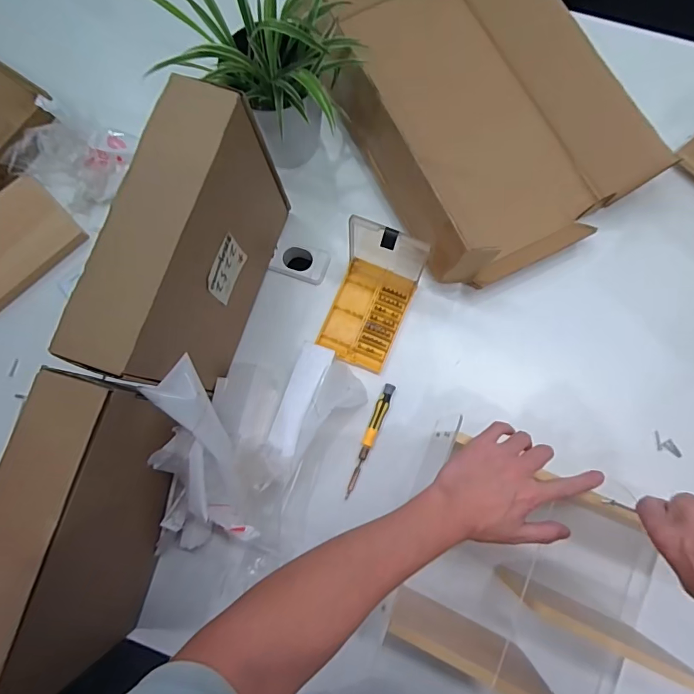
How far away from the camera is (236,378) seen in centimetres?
65.0

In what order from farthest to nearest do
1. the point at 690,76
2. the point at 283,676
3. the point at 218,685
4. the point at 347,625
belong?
the point at 690,76
the point at 347,625
the point at 283,676
the point at 218,685

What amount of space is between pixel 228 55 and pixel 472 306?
1.631 feet

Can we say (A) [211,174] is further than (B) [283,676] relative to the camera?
Yes

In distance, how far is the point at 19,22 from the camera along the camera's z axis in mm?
768

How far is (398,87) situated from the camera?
778mm

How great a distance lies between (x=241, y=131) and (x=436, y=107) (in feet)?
1.330

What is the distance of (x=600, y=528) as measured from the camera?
2.078 feet

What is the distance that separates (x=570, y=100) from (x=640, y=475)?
0.582m

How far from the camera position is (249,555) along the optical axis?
645 mm

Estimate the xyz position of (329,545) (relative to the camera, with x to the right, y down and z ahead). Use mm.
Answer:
(-15, 174, 385)

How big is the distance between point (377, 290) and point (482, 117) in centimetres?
34.7

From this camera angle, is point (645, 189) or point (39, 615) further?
point (645, 189)

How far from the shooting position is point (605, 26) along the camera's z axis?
756 mm

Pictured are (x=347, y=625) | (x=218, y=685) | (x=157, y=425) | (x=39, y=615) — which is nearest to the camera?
(x=218, y=685)

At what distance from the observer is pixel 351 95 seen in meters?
0.691

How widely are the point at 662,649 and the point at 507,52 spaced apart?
2.977 ft

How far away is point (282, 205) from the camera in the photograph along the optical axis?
2.254ft

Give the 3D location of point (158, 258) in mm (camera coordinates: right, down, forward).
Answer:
(-186, -88, 434)

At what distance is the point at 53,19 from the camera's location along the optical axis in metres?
0.796

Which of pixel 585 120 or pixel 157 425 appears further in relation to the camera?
pixel 585 120

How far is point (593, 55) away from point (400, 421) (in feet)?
2.077

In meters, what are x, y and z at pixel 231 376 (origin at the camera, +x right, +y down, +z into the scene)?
(-0.176, 0.044, 0.665)
